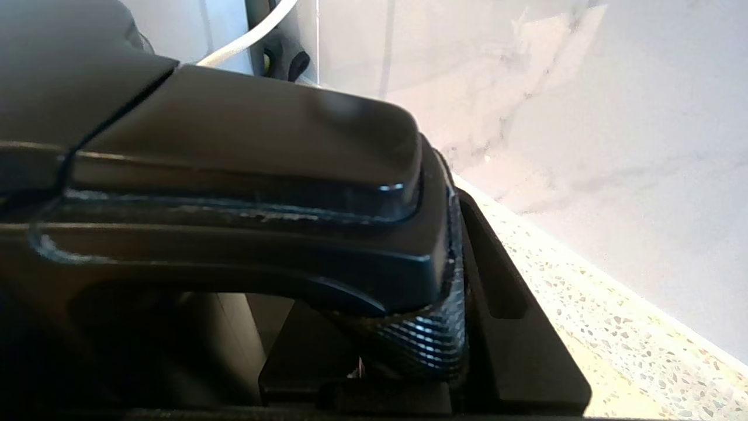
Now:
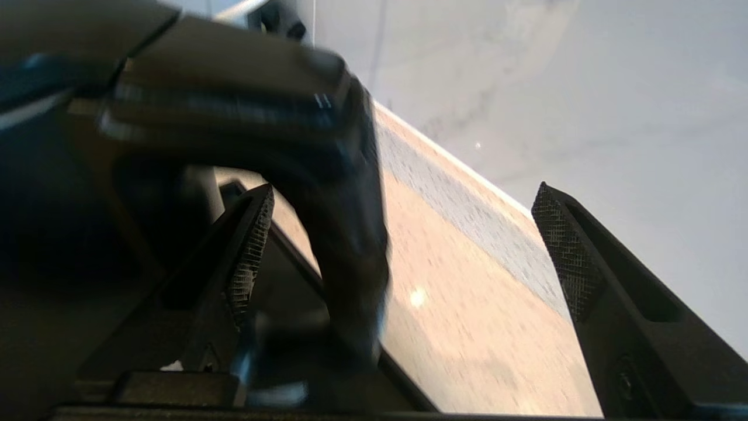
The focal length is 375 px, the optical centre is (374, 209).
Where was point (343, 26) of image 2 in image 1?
[348, 52]
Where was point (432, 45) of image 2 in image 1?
[443, 69]
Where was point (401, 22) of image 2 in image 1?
[410, 46]
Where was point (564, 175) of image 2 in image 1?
[600, 207]
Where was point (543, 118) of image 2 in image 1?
[573, 144]
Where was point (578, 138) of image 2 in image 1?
[616, 166]
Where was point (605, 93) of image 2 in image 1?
[647, 117]
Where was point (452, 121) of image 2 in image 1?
[469, 148]
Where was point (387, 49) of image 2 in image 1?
[395, 75]
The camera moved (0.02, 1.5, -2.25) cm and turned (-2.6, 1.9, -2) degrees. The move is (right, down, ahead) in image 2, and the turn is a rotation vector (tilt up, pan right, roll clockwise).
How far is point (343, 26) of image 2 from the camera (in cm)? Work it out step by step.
Match in image 1: (348, 52)
Lens distortion: small
Without the rotation = (348, 52) rotated by (2.6, -1.9, 2) degrees = (341, 30)
Parallax in y = 30 - 26 = 4 px, too small to triangulate
Depth ≈ 35.5 cm
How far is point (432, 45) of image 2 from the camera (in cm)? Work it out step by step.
Match in image 1: (443, 69)
Lens distortion: small
Without the rotation = (443, 69) rotated by (2.6, -1.9, 2) degrees = (437, 52)
Parallax in y = 52 - 45 = 7 px, too small to triangulate
Depth ≈ 28.0 cm
